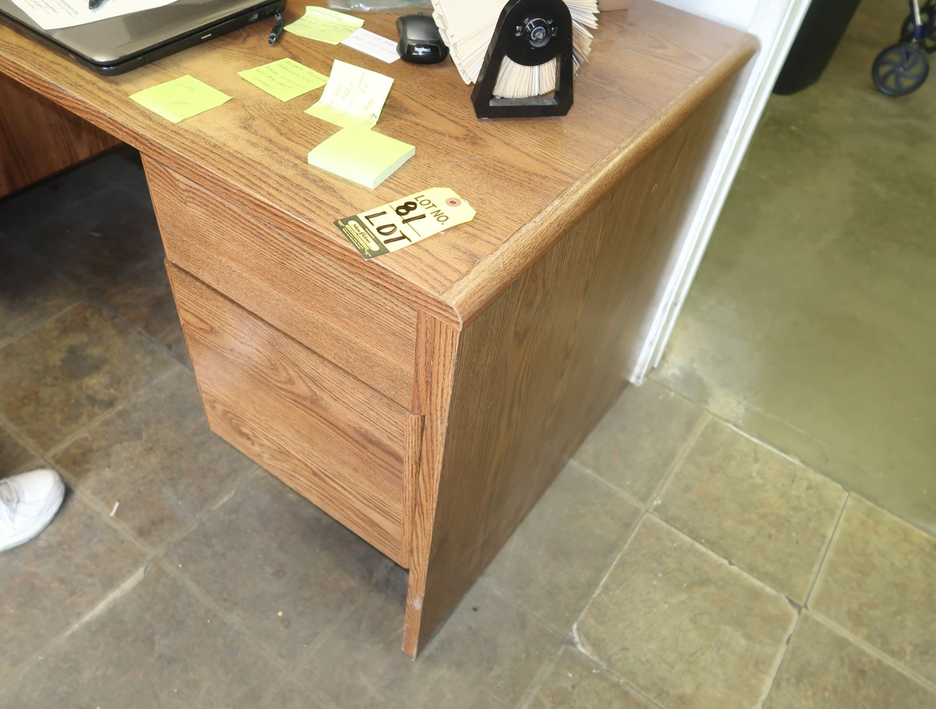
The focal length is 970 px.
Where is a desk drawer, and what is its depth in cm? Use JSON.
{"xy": [301, 413], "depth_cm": 120.0}
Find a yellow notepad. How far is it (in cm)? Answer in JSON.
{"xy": [360, 155], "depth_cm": 96.3}
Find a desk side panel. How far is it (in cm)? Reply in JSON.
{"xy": [545, 372], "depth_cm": 114.2}
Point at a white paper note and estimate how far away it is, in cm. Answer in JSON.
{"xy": [352, 96], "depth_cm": 104.4}
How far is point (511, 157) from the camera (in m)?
1.00
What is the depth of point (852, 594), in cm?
144.4
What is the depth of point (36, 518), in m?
1.38
